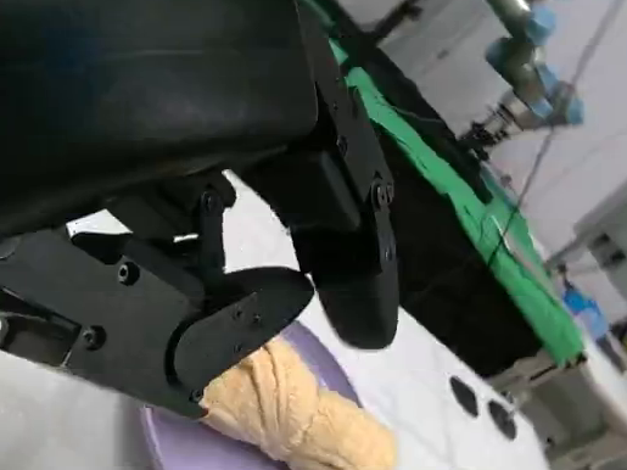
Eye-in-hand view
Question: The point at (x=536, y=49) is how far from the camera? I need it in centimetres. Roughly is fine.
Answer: Looks like 114 cm.

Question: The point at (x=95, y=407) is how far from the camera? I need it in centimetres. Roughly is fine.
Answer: Looks like 26 cm.

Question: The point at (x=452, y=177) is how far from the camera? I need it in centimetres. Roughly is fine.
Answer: Looks like 97 cm.

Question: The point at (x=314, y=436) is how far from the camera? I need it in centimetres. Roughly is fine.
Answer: Looks like 28 cm.

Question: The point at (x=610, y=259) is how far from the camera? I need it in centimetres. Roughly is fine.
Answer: Looks like 124 cm.

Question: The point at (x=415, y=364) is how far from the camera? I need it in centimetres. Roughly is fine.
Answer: Looks like 57 cm.

